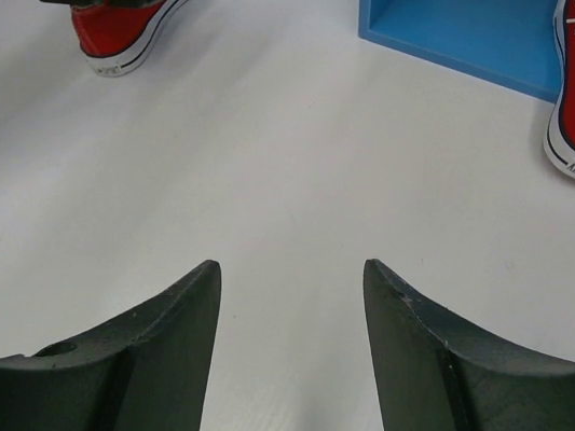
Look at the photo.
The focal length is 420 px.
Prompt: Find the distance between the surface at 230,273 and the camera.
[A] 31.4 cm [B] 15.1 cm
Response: A

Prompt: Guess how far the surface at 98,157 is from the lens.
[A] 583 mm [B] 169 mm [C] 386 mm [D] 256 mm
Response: C

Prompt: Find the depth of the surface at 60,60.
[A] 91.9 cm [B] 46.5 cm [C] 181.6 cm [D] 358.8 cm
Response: B

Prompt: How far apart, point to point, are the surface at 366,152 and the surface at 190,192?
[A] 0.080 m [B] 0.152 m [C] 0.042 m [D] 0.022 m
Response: B

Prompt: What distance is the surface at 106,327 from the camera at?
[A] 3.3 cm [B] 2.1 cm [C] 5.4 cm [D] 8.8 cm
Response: D

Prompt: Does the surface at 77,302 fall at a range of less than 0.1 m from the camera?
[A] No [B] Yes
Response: A

